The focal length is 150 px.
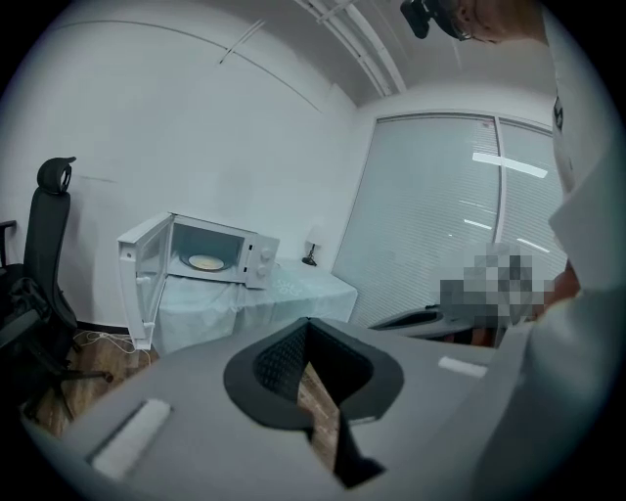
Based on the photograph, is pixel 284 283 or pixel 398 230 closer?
pixel 284 283

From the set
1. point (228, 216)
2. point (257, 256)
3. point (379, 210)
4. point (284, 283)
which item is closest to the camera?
point (257, 256)

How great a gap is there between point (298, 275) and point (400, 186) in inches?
40.74

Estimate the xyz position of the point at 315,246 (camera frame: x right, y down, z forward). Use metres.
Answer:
(0.023, -0.033, 1.467)

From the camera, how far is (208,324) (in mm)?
407

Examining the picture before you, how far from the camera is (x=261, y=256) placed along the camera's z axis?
0.59 metres

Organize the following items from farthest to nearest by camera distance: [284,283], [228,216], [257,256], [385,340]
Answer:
[228,216], [284,283], [257,256], [385,340]

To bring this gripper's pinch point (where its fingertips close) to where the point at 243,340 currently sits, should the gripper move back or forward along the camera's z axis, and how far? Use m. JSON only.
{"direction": "back", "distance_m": 0.040}

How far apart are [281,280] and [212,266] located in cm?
38.2

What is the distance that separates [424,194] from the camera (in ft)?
2.89

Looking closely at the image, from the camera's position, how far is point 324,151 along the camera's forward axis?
1.22 m

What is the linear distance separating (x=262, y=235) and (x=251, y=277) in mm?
190

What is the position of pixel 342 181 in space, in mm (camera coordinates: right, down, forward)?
(292, -668, 1358)

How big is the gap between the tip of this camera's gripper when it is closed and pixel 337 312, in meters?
0.99

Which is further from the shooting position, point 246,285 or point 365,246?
point 365,246

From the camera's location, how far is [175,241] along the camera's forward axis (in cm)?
55.9

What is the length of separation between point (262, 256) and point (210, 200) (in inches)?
23.89

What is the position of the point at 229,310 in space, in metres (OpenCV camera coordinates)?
(-0.292, 0.215, 0.454)

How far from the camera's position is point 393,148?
3.436 feet

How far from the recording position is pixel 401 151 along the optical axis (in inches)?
39.38

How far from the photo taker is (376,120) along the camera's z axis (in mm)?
1156

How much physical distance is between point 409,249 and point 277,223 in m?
1.03

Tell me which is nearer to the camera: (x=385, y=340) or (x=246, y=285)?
(x=385, y=340)

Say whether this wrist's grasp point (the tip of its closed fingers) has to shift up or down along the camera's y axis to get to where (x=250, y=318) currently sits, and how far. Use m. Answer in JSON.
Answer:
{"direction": "down", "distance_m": 0.220}

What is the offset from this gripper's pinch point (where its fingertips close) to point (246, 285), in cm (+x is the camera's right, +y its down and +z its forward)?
(-29.6, 10.3, 49.3)

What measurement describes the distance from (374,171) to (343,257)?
82.3 cm

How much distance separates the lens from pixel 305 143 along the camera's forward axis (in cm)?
108.8
